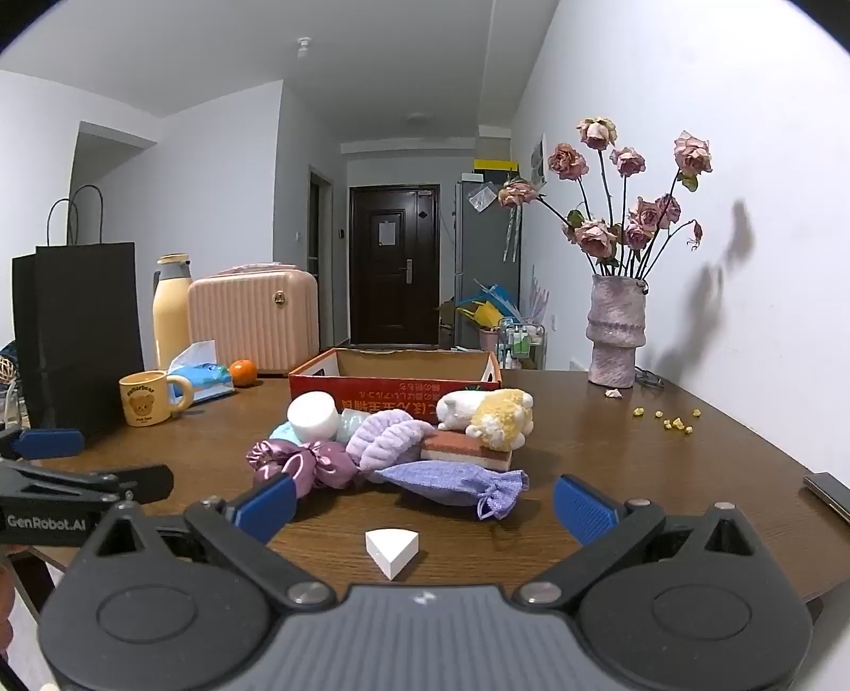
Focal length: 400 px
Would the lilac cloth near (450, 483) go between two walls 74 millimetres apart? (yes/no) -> Yes
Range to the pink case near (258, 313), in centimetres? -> 81.0 centimetres
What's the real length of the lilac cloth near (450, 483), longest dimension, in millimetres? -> 132 millimetres
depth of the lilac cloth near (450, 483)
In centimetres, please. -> 35.4 centimetres
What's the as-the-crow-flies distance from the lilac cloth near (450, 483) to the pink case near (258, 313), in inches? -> 25.6 inches
